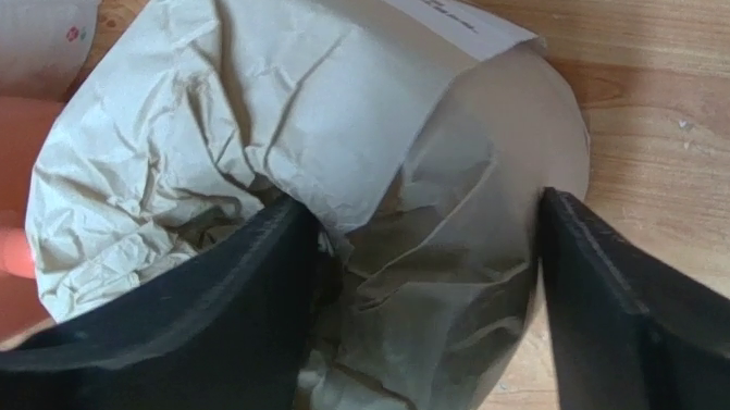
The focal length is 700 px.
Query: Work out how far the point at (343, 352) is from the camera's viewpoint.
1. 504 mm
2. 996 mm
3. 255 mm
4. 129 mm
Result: 4
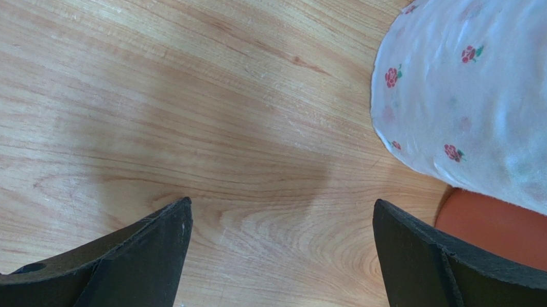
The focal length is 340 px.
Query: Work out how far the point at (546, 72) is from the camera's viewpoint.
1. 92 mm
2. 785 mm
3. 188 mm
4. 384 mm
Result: 1
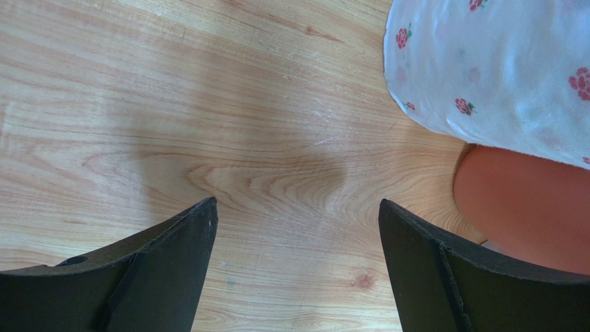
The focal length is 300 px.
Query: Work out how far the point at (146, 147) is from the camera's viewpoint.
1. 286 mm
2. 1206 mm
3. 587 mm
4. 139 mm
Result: 4
